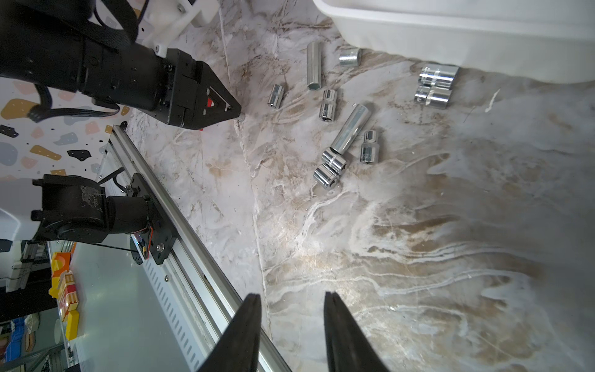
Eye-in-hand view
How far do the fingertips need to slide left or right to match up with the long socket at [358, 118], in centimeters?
right by 6.3 cm
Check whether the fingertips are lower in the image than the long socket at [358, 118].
yes
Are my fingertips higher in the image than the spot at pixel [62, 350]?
yes
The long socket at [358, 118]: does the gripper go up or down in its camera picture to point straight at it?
up
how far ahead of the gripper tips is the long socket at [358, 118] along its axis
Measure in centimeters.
15.0 cm
